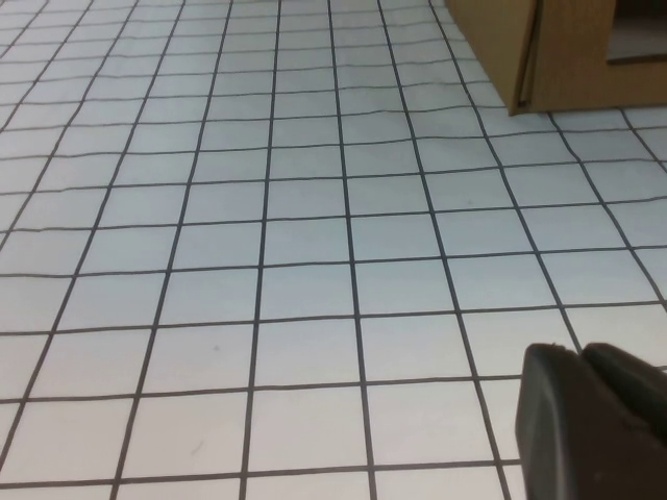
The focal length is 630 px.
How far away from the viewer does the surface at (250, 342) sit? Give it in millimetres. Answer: 284 millimetres
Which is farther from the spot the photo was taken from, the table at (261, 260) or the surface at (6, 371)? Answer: The table at (261, 260)
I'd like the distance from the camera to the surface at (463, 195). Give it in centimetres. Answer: 36.1 centimetres
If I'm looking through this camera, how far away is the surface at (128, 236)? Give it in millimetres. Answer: 345 millimetres
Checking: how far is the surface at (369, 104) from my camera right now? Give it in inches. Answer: 17.5 inches
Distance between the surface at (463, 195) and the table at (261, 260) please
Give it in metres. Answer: 0.122 metres
